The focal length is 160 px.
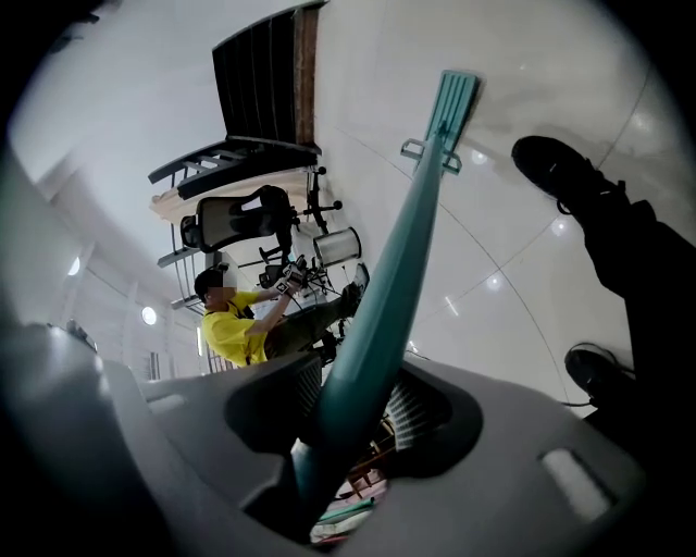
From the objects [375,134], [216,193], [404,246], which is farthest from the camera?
[216,193]

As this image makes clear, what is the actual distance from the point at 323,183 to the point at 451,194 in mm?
1218

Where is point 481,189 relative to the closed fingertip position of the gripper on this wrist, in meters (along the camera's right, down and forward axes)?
(0.340, -0.269, 0.218)

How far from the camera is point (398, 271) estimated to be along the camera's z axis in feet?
0.339

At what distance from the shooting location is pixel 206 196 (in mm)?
1078

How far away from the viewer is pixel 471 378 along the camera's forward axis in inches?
2.39

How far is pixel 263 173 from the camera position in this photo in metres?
1.133

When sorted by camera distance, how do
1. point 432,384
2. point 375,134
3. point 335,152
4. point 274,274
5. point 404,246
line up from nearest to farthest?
point 432,384 → point 404,246 → point 375,134 → point 335,152 → point 274,274

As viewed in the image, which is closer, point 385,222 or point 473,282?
point 473,282

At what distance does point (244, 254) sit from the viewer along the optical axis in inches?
123.69

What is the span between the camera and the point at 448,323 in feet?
1.830

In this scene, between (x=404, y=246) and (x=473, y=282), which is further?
(x=473, y=282)

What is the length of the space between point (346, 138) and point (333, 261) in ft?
2.500

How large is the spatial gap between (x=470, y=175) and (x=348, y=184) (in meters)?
0.763

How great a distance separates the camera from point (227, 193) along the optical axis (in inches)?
47.73

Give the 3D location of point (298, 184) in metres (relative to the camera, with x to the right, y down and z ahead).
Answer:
(-0.553, -0.970, 1.592)

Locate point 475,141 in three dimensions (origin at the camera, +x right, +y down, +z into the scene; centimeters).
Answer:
(31.3, -33.1, 28.1)

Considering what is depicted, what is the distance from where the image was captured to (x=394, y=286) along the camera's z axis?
100 mm

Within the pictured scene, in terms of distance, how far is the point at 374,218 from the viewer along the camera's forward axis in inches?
32.49

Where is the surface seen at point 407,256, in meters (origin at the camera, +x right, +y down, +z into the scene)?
(0.039, -0.013, 0.107)

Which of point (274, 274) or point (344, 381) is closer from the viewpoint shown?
point (344, 381)

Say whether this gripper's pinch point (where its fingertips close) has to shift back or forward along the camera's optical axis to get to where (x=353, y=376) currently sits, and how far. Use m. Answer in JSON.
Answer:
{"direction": "back", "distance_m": 0.031}

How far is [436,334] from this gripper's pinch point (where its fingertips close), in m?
0.675

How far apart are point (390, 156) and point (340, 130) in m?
0.513

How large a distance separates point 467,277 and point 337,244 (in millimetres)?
779

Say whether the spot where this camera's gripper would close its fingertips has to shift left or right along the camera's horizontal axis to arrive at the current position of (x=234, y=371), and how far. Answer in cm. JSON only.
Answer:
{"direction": "left", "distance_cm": 4.8}

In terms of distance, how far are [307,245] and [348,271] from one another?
65.1 cm
